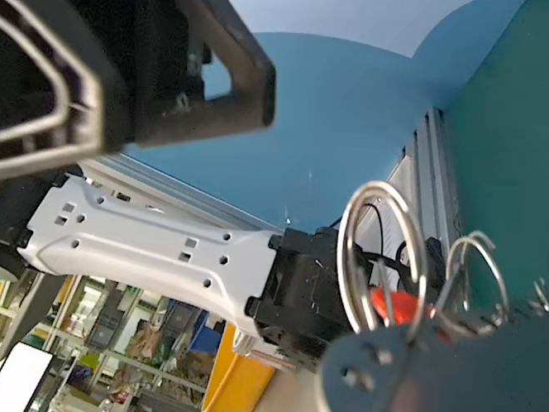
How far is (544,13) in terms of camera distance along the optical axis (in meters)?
0.499

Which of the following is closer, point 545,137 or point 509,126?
point 545,137

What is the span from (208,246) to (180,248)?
20 millimetres

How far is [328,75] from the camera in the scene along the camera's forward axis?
0.722 m

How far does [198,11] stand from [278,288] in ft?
1.033

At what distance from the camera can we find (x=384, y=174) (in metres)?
0.798

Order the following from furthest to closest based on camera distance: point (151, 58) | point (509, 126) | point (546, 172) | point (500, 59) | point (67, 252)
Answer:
point (500, 59) > point (509, 126) > point (67, 252) > point (546, 172) > point (151, 58)

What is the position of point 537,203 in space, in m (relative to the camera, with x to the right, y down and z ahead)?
(0.203, 0.000, 0.413)

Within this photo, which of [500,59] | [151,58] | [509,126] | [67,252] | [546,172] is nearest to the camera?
[151,58]

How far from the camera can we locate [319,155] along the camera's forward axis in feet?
2.640

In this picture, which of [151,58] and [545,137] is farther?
[545,137]

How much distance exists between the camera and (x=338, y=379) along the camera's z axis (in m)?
0.091

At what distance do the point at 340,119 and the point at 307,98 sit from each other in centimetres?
5.3

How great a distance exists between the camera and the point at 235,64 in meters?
0.137

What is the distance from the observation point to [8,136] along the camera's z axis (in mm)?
135

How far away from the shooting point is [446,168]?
60.4 centimetres

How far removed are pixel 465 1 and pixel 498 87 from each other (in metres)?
0.131

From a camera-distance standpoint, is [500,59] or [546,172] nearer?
[546,172]

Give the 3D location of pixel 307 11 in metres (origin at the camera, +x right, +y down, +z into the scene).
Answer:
(0.040, -0.227, 0.674)

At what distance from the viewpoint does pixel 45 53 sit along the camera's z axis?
0.415 ft

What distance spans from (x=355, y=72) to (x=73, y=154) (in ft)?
2.019

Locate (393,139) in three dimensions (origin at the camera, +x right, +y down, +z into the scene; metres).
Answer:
(0.164, -0.085, 0.758)

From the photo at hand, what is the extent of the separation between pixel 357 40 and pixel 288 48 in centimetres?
9.4
